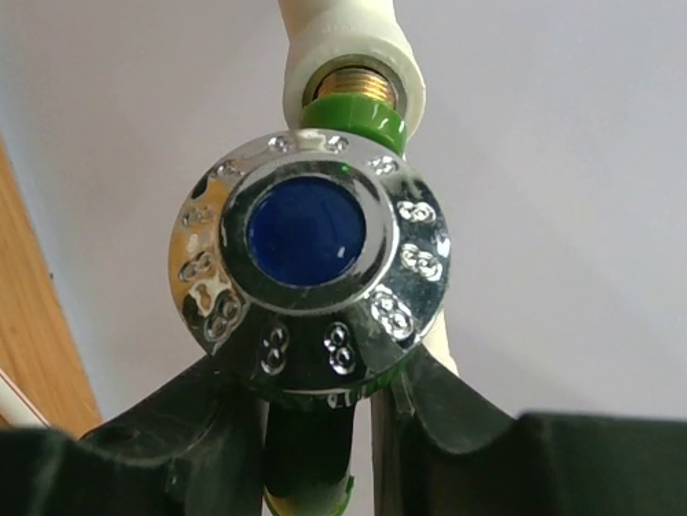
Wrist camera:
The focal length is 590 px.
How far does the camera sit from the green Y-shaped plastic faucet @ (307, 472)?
0.117 metres
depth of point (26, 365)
0.594 metres
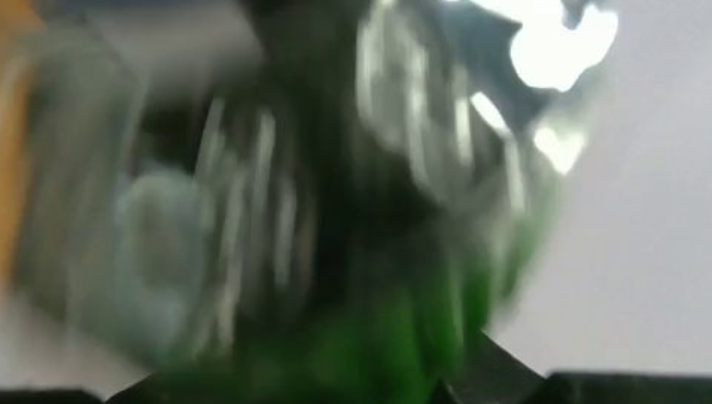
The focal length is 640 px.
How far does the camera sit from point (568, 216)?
0.647 metres
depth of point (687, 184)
0.649 metres
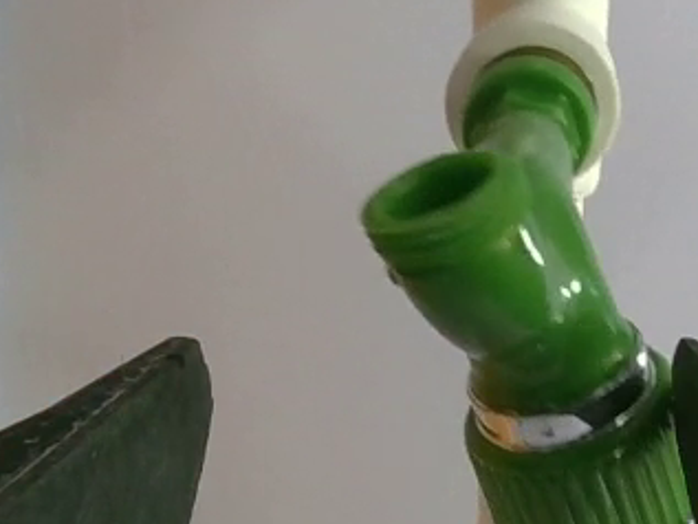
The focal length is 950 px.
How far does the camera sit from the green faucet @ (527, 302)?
0.122 metres
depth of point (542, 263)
0.122 metres
